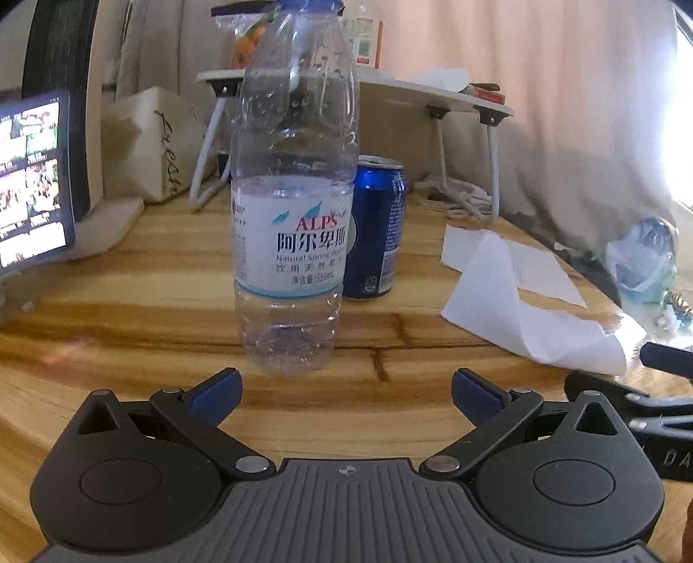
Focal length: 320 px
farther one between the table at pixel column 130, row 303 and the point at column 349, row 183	table at pixel column 130, row 303
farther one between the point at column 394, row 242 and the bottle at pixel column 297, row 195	point at column 394, row 242
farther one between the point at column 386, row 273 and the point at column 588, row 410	point at column 386, row 273
